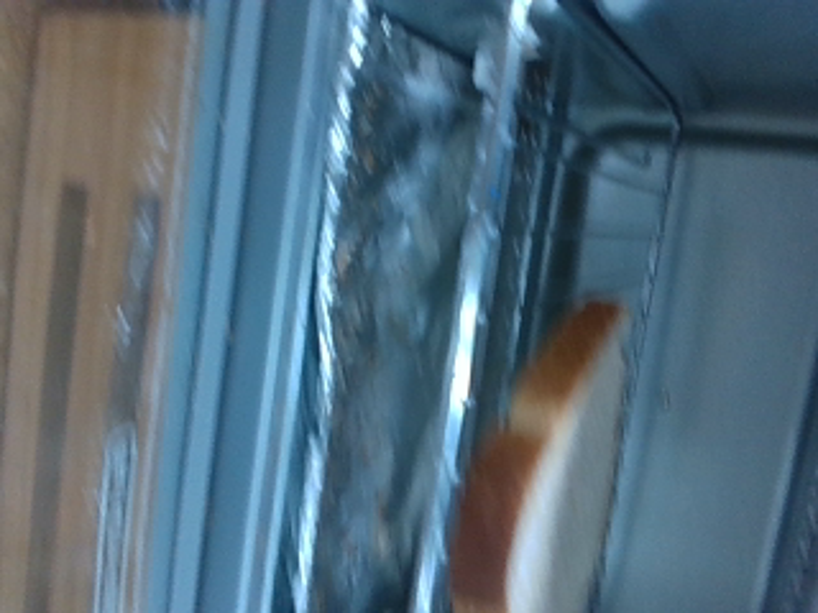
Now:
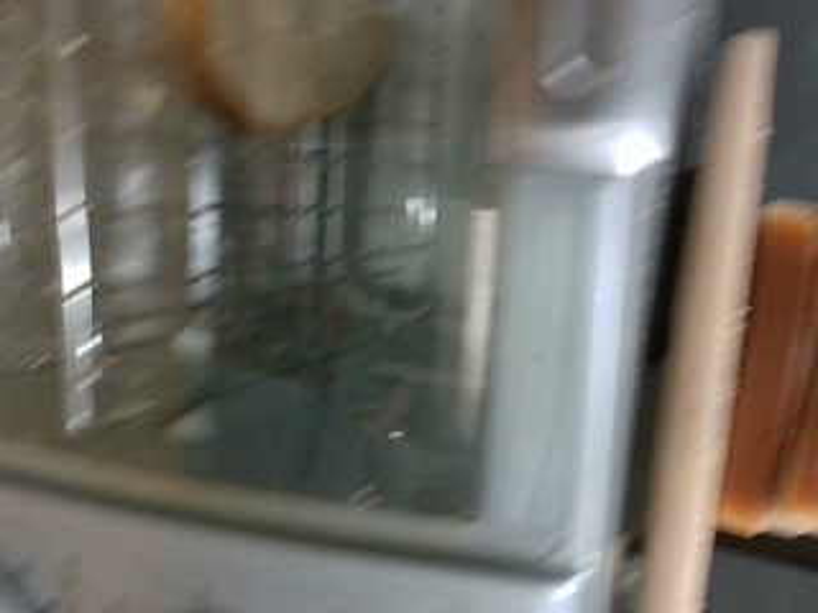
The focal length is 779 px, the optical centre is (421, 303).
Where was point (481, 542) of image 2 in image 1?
out of view
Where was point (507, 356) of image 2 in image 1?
out of view
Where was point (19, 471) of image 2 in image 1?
out of view
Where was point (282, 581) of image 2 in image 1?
out of view
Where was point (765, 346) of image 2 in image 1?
out of view
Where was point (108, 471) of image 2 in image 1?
out of view
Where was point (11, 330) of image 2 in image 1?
out of view
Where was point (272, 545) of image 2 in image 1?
out of view
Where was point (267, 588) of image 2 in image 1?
out of view
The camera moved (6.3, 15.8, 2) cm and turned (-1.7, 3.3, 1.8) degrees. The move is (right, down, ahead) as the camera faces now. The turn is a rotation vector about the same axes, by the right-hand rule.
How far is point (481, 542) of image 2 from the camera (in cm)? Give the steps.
Same point in image 1: out of view, so can't triangulate
Estimated depth ≈ 15.8 cm
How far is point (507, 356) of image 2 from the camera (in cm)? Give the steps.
Same point in image 1: out of view, so can't triangulate
Estimated depth ≈ 15.5 cm
